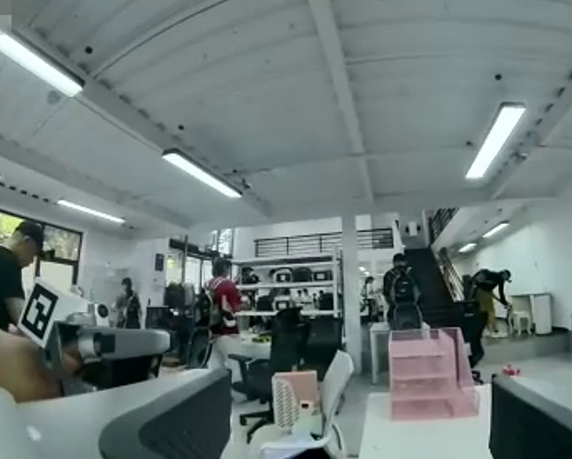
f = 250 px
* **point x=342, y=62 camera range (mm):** 1547
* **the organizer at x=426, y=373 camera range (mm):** 677
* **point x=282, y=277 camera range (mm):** 4060
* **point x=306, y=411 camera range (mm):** 1194
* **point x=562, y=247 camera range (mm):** 2516
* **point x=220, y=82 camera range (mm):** 2031
